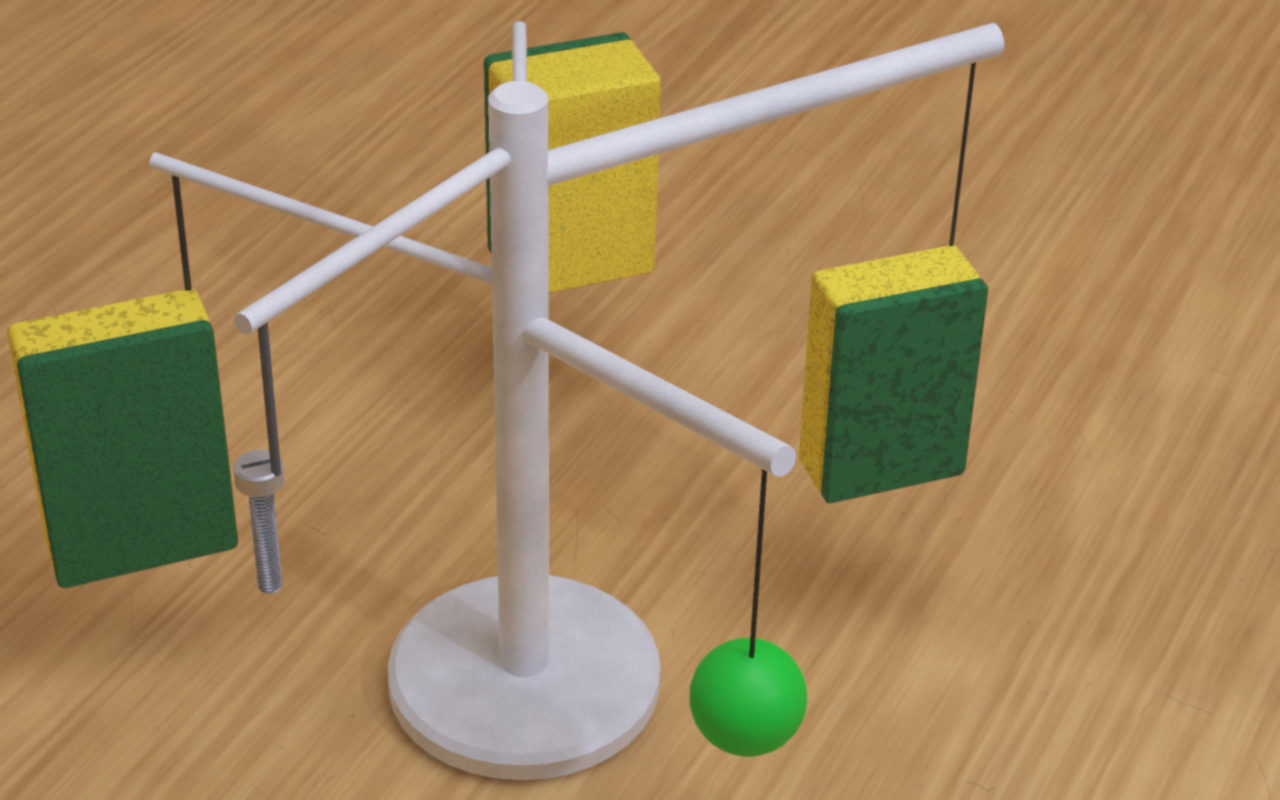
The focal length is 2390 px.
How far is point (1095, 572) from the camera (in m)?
0.998
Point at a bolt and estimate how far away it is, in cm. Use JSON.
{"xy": [263, 514], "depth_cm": 74.4}
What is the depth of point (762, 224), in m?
1.200
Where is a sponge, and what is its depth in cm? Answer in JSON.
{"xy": [891, 372], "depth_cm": 87.0}
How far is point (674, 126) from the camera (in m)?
0.799
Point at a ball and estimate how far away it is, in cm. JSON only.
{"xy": [748, 697], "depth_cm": 78.2}
